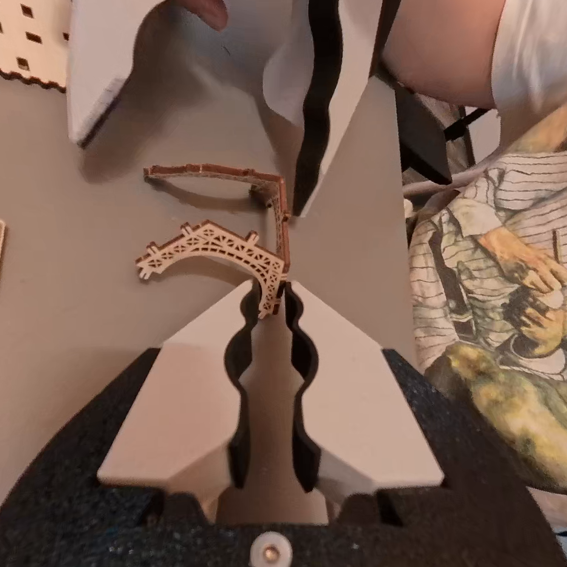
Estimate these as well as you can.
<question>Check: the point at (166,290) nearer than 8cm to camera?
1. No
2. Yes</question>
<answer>1</answer>
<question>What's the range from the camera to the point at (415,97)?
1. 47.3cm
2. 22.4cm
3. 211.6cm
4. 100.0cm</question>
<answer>1</answer>
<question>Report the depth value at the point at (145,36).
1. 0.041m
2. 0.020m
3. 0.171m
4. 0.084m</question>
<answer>3</answer>
